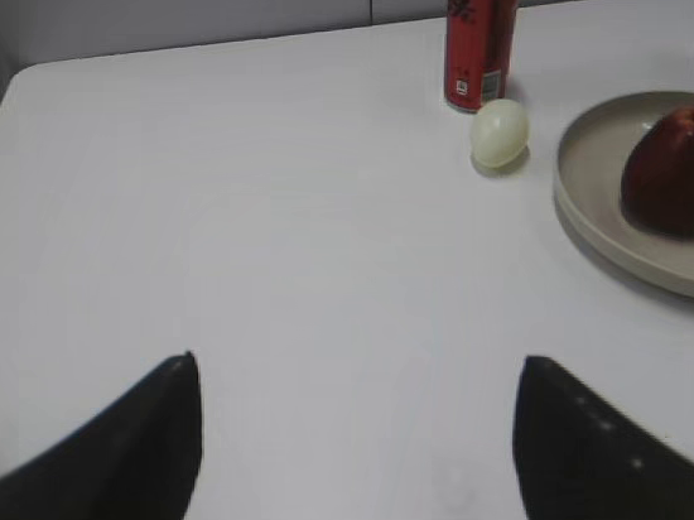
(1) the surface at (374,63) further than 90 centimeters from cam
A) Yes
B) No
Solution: B
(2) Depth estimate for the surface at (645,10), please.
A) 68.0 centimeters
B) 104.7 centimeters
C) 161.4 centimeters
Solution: A
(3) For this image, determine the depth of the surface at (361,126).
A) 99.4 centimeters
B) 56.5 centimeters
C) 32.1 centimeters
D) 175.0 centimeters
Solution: B
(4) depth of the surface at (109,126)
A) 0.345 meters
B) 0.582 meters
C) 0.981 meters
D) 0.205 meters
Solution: B
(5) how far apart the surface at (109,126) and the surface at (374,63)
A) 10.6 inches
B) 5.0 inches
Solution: A
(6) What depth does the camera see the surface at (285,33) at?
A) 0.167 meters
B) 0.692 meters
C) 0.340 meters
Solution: B
